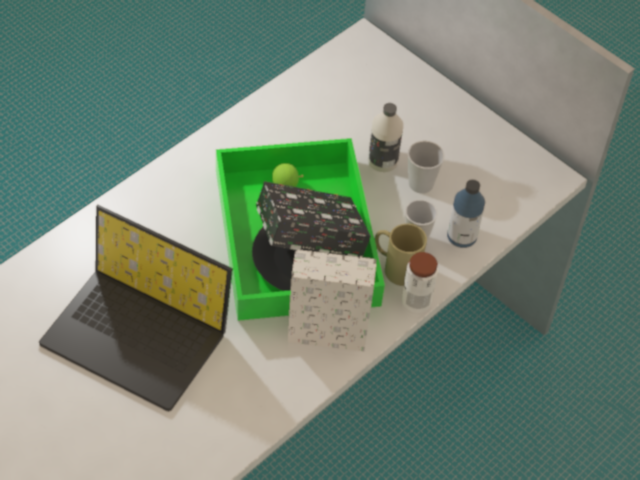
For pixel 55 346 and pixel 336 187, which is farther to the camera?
pixel 336 187

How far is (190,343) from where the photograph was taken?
111.79 inches

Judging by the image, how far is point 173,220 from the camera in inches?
119.75

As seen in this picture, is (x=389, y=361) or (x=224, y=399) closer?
(x=224, y=399)

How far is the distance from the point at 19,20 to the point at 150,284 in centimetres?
168.6

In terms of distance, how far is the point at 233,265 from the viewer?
288.5 cm

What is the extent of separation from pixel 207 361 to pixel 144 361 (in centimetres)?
12.5

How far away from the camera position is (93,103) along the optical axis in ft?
13.407

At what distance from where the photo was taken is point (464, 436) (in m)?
3.487

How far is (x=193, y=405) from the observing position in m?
2.769

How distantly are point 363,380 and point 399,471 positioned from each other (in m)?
0.267

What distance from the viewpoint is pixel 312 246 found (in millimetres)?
2867

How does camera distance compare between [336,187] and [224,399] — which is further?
[336,187]

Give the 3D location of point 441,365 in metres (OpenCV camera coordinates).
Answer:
(0.309, 0.319, 3.608)

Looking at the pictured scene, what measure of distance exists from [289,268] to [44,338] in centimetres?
52.4

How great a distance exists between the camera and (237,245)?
3.007m

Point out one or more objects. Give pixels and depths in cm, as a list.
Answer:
- jar [420, 282]: 283.8 cm
- mug [401, 250]: 299.3 cm

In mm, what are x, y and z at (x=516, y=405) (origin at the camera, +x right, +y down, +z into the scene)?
(491, 414, 3549)
